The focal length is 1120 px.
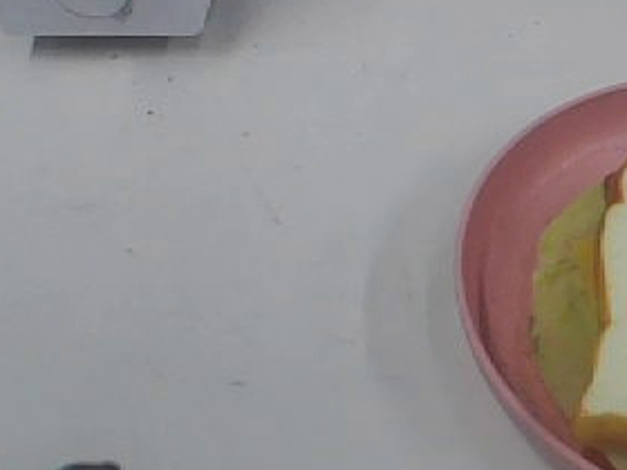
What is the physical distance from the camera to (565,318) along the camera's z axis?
1.290 ft

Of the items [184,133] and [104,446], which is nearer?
[104,446]

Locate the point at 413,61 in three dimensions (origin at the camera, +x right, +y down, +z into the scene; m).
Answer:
(0.047, -0.083, 0.530)

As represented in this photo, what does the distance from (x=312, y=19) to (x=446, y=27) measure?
0.219ft

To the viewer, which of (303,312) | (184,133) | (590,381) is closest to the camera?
(590,381)

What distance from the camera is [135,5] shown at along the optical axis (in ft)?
1.702

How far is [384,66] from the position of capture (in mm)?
530

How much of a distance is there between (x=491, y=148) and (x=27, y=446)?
8.81 inches

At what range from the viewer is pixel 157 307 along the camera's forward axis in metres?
0.448

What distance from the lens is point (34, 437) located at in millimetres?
415

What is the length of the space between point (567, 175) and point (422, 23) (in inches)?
5.28

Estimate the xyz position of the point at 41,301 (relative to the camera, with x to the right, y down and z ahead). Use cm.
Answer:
(-10.5, 2.6, 45.7)

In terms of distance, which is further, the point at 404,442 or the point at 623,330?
the point at 404,442

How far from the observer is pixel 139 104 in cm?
52.8

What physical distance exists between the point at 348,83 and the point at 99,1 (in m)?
0.115

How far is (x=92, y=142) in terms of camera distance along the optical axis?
1.686 feet

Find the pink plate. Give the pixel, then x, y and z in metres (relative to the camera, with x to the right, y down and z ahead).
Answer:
(513, 193), at (0.080, -0.017, 0.443)

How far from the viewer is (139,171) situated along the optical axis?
0.500m
